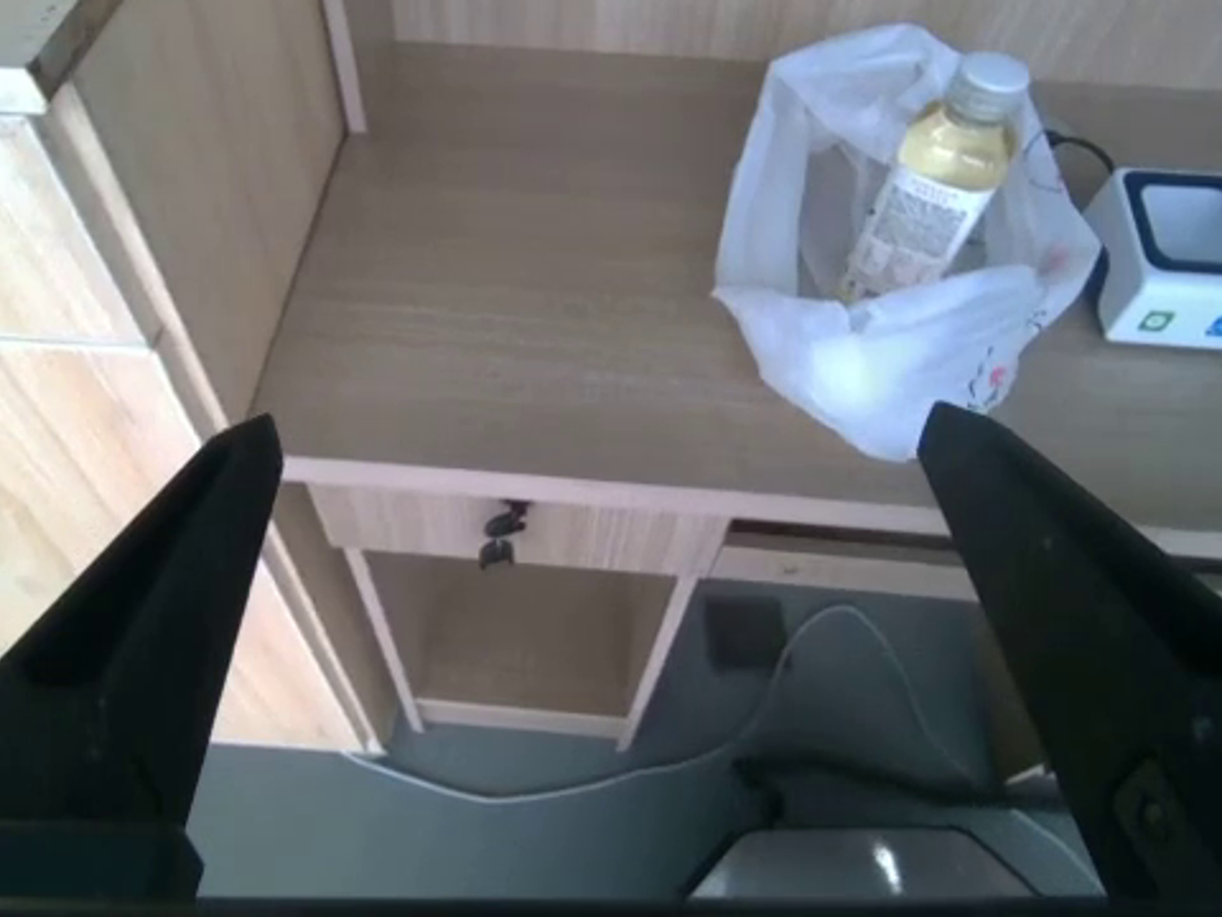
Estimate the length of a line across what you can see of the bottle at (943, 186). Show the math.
Physical span ≈ 5.9 cm
Opposite edges: (894, 164), (986, 206)
Span in pixels = √((986 - 894)² + (206 - 164)²) = 101 px
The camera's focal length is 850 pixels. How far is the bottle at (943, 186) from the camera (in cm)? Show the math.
Distance from the camera = focal length × physical span / span in pixels = 850 × 5.9 / 101 = 49.7 cm
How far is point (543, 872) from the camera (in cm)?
105.7
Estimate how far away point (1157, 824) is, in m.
0.081
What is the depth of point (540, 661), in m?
1.097
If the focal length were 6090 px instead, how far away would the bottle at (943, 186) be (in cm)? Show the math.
Distance from the camera = focal length × physical span / span in pixels = 6090 × 5.9 / 101 = 355.8 cm
